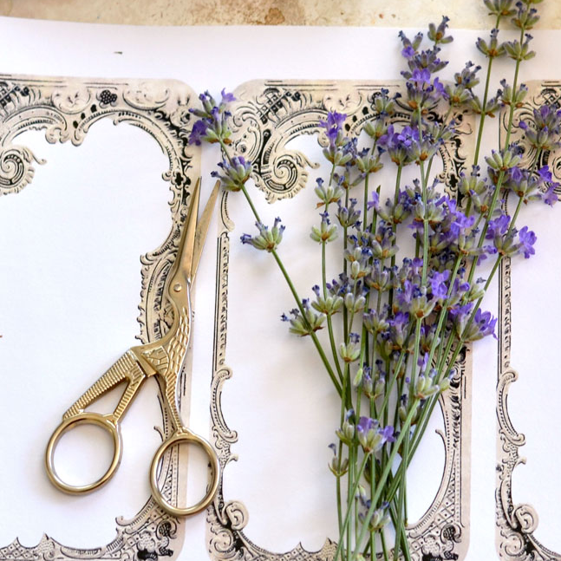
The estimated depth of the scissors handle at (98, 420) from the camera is 41.3 centimeters.
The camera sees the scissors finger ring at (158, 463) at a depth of 41.5 centimeters.
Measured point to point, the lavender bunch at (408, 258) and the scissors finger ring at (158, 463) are 11.0 centimeters apart.
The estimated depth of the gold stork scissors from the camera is 41.4 centimeters.
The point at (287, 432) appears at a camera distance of 41.9 centimeters.
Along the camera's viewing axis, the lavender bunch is 40.9 centimeters out.
